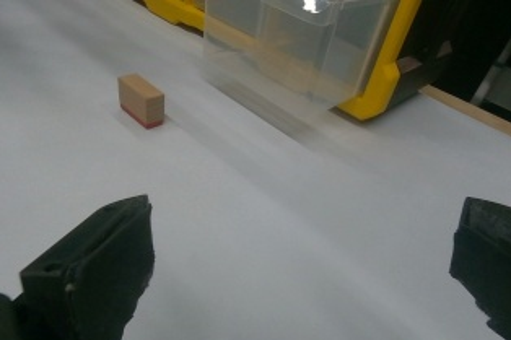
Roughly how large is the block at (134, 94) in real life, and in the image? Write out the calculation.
True span ~ 3.9 cm
Endpoints: (119, 82), (163, 118)
Span in pixels = sqrt((163 - 119)**2 + (118 - 82)**2) = 57 px
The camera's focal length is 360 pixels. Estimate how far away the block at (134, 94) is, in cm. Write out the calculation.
Depth = focal length * true span / span in pixels = 360 * 3.9 / 57 = 24.6 cm
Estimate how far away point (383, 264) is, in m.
0.194
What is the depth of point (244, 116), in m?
0.287
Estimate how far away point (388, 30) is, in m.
0.257
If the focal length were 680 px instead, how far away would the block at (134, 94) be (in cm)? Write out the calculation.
Depth = focal length * true span / span in pixels = 680 * 3.9 / 57 = 46.5 cm
